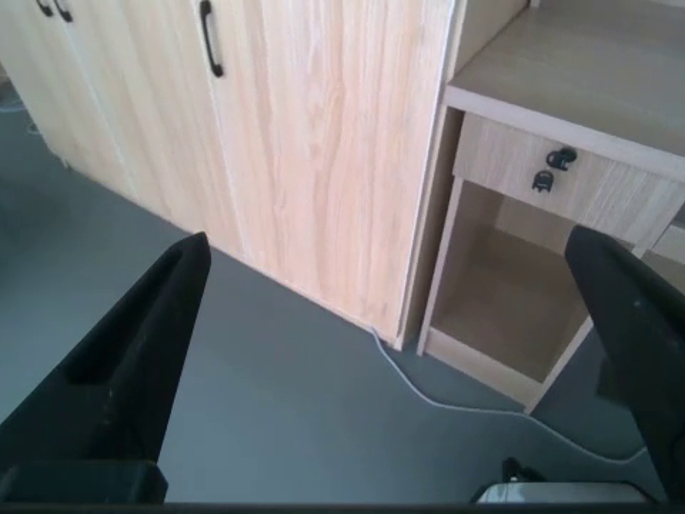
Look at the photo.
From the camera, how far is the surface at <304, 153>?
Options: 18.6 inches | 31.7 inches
31.7 inches

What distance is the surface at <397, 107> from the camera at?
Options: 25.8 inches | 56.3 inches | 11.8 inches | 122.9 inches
25.8 inches

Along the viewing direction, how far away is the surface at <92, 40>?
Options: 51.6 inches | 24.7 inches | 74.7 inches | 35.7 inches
35.7 inches

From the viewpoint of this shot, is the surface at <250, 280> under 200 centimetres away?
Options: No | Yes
Yes

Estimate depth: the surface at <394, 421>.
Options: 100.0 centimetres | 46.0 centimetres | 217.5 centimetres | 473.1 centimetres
100.0 centimetres

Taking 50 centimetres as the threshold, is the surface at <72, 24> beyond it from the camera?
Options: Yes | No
Yes

